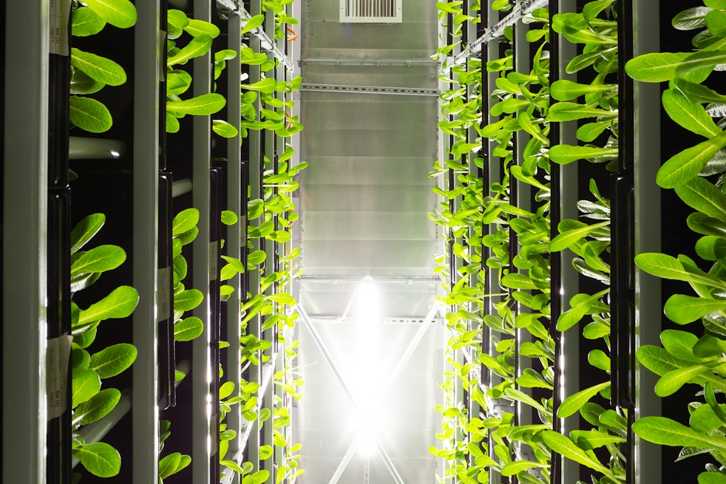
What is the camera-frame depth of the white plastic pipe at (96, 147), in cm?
156.4
